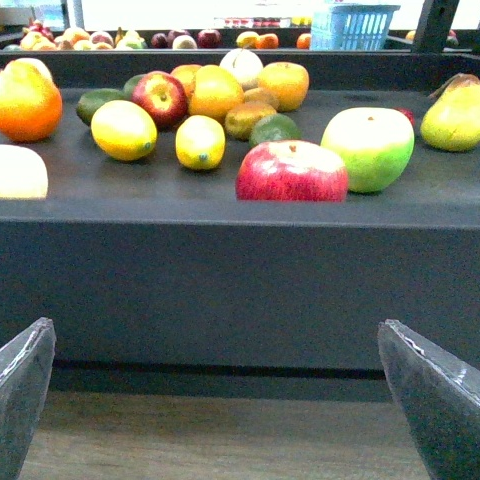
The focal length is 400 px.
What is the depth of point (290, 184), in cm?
27.6
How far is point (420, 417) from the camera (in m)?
0.09
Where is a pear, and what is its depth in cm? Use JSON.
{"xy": [460, 114], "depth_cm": 47.4}
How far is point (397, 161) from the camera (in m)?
0.35
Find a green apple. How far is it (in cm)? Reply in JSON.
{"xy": [368, 149], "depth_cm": 34.9}
